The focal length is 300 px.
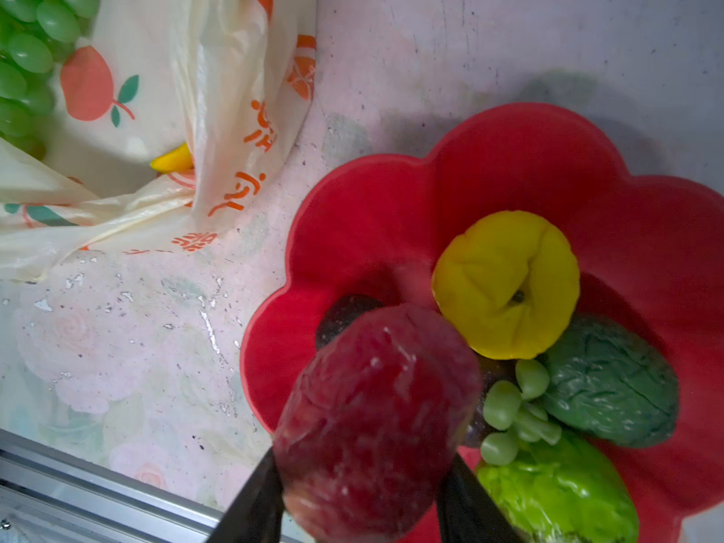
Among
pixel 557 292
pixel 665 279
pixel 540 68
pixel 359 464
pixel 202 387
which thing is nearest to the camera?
pixel 359 464

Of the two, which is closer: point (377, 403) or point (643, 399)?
point (377, 403)

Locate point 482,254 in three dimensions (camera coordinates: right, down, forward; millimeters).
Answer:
(53, -7, 136)

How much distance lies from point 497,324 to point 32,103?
30.8 centimetres

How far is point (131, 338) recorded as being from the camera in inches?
9.14

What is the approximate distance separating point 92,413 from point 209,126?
0.853ft

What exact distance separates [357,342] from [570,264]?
10.8cm

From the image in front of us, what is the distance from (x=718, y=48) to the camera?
0.553 ft

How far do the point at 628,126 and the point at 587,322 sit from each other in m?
0.110

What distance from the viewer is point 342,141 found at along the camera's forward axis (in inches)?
7.69

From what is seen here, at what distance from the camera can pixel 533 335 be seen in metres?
0.136

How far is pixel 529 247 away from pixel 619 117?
4.41 inches

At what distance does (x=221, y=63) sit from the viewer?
0.411ft

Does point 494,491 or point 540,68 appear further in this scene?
point 540,68

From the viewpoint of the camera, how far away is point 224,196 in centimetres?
15.8

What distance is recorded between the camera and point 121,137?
20.8 centimetres

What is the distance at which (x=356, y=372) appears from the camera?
7.4 cm

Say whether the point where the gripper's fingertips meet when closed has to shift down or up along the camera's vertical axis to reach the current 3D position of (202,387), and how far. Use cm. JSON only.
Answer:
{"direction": "down", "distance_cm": 3.1}

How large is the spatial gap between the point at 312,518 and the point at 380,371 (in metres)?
0.039

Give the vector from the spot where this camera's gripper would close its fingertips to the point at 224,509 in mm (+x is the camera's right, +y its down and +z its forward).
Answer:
(-113, 132, 153)

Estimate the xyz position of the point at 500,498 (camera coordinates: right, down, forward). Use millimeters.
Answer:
(65, 100, 141)

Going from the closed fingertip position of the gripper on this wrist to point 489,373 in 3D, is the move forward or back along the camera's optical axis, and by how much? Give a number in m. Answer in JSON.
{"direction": "forward", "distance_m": 0.054}

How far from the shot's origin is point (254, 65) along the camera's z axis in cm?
13.4

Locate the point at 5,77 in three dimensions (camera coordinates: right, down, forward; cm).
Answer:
(-21.2, -10.7, 18.2)

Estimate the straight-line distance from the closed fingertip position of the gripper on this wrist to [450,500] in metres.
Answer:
0.030

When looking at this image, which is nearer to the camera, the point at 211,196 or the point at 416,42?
the point at 211,196

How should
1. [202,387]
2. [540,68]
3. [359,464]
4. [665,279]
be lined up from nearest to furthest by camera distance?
[359,464] < [665,279] < [540,68] < [202,387]
